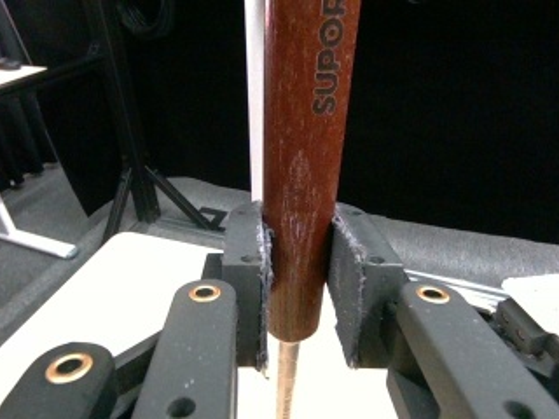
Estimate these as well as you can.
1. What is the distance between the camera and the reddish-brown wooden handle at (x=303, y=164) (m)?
0.085 meters
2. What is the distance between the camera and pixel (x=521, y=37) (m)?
1.139 meters
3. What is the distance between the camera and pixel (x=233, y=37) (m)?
1.369 meters
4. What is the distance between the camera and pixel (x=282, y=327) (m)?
0.114 meters
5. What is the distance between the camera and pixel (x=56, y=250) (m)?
1.617 meters
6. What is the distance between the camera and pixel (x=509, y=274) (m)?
1.380 meters
